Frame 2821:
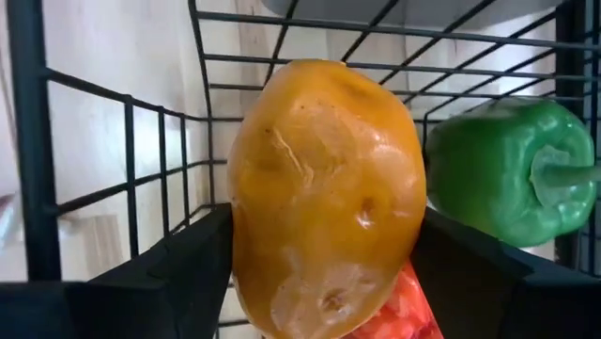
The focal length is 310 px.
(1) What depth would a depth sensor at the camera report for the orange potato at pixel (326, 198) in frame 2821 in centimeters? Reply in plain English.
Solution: Roughly 7.9 cm from the viewpoint.
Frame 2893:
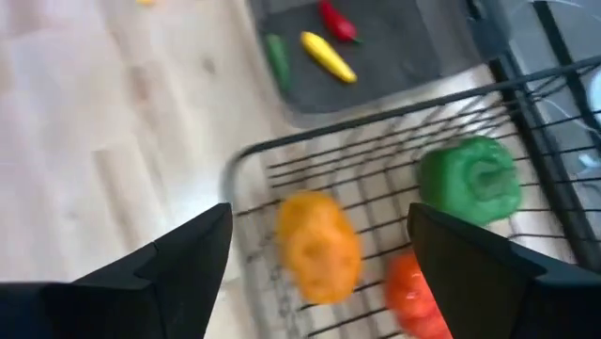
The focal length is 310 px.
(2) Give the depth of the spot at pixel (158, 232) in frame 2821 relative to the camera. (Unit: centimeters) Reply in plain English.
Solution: Close to 17.4 cm.
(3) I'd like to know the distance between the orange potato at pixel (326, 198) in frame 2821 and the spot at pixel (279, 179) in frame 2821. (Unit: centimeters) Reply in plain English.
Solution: Estimated: 1.3 cm.
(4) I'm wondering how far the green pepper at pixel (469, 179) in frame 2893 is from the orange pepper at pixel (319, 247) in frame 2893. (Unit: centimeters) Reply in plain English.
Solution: Best guess: 12.6 cm.
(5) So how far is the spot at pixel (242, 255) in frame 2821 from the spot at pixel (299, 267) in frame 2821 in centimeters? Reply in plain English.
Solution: That's roughly 1.8 cm.
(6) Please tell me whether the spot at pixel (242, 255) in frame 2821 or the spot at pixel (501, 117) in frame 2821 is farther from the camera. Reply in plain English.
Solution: Farther: the spot at pixel (501, 117) in frame 2821
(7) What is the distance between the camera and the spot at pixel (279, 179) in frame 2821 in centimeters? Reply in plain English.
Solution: Roughly 8.0 cm.
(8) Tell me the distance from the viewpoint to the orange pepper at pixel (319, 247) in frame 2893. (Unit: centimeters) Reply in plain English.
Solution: It's 22.8 cm away.
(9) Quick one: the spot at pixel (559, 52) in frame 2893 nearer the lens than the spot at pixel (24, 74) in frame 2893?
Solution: nope
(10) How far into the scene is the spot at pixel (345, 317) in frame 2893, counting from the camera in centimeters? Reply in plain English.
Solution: It's roughly 28.3 cm from the lens.
